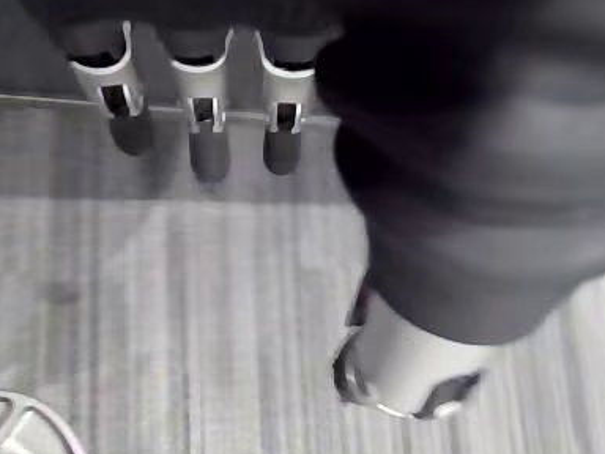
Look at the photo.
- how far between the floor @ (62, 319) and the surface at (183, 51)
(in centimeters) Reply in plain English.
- Approximately 49.2 cm.
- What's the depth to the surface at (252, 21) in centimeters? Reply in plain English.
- Its depth is about 7.5 cm.
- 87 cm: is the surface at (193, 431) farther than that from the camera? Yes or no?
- no
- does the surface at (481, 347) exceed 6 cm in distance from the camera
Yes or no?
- yes
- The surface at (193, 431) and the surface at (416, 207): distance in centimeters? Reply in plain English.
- roughly 56.0 cm
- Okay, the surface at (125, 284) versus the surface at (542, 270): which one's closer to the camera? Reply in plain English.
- The surface at (542, 270) is nearer the lens.
